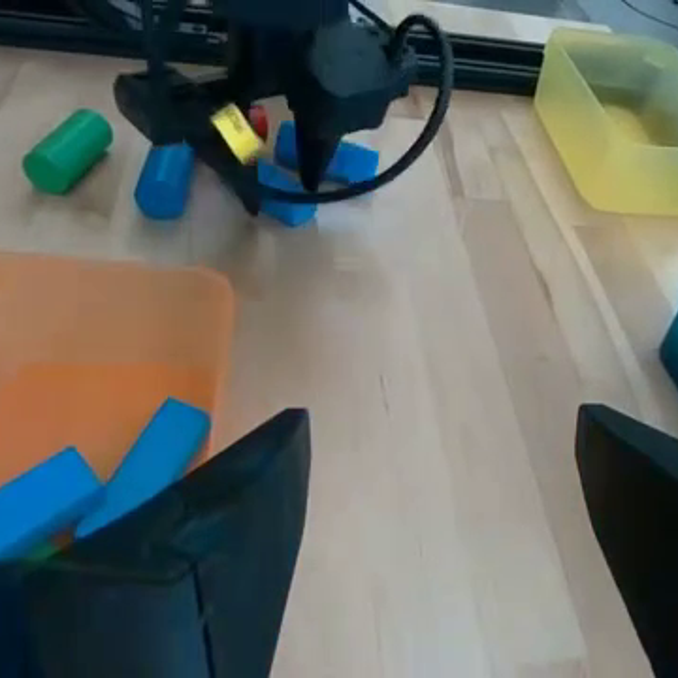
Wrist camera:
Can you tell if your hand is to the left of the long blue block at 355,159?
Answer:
No.
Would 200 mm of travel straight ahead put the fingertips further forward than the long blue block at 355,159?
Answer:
No.
